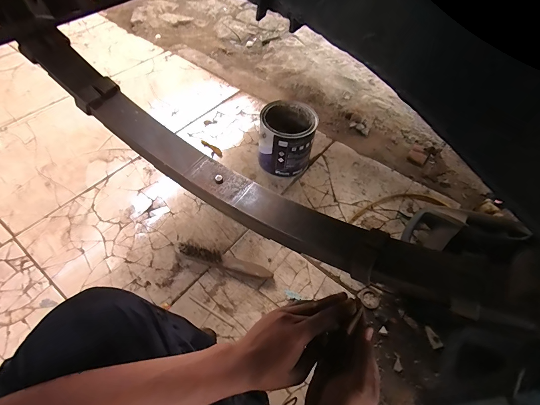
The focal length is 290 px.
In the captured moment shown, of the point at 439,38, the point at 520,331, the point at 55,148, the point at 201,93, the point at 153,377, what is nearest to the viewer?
the point at 439,38

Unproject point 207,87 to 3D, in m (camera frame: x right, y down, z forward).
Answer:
(-0.214, -0.391, 0.986)

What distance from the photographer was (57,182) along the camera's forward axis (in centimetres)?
72.1

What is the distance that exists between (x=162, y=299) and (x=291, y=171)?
0.442 metres

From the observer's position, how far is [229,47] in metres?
1.150

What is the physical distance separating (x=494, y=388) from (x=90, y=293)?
628 mm

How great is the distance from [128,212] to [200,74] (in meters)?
0.575

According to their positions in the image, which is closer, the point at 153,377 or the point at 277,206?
the point at 153,377

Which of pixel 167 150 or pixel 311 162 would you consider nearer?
pixel 167 150

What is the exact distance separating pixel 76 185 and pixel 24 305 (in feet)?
0.964

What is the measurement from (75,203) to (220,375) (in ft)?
1.961

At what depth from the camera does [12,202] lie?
2.261 ft

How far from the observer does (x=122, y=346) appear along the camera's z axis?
0.349 metres

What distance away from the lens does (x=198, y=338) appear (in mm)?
446

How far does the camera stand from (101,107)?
0.482m

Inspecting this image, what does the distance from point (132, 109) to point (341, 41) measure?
414 mm

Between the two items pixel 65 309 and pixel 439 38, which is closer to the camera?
pixel 439 38

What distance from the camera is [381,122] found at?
0.938 m

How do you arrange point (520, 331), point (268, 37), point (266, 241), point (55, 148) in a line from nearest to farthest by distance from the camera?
point (520, 331)
point (266, 241)
point (55, 148)
point (268, 37)

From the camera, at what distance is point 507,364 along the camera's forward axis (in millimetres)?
472

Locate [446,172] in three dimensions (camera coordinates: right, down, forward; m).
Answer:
(0.502, -0.085, 0.825)

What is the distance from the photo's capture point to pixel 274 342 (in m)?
0.347

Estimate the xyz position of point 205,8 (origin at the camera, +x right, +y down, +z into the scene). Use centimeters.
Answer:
(-28.3, -85.0, 127.0)
